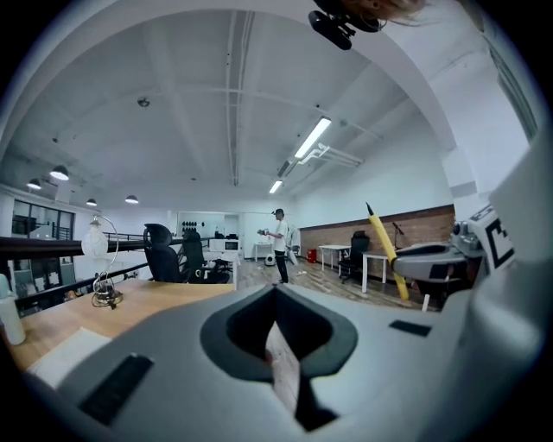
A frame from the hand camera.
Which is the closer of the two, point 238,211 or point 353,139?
Between point 353,139 and point 238,211, the nearer to the camera turns out to be point 353,139.
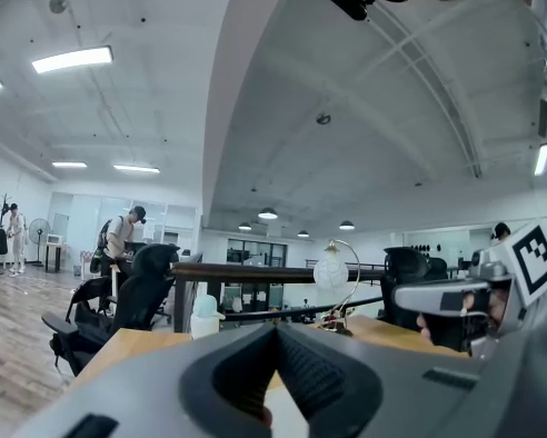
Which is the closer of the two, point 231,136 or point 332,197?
Between point 332,197 and point 231,136, the nearer to the camera turns out to be point 231,136.
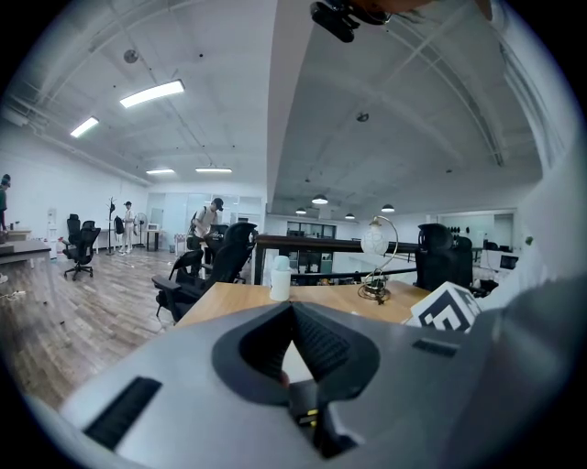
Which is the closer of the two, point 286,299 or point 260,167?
Between point 260,167 and point 286,299, the nearer to the camera turns out to be point 286,299.
